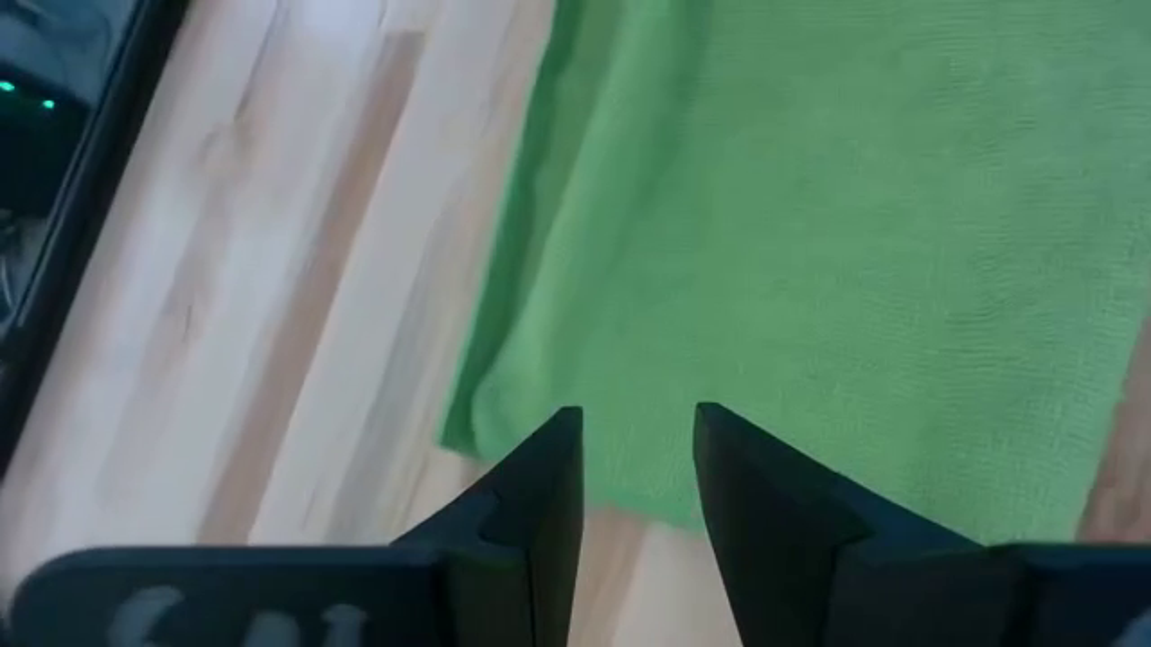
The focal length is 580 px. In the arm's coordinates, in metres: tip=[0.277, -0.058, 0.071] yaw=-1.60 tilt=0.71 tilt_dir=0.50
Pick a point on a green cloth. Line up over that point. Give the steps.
Green cloth: pixel (824, 241)
Spot straight below the gripper: (723, 451)
Offset right in the image: about 0.038 m
Offset up in the image: about 0.068 m
Image right, in the arm's axes = (cos(yaw), sin(yaw)) = (cos(-1.60), sin(-1.60)) = (-0.029, -1.000)
Image up, in the arm's axes = (-sin(yaw), cos(yaw)) = (1.000, -0.029)
Move = offset right * image right + offset up * image up = 0.038 * (-0.029, -1.000) + 0.068 * (1.000, -0.029) = (0.067, -0.040) m
New position = tip + move = (0.277, -0.058) + (0.067, -0.040) = (0.344, -0.098) m
Length of the move = sqrt(0.067^2 + (-0.040)^2) = 0.078 m
Lined up already (within 0.02 m)? 0.078 >= 0.02, so no
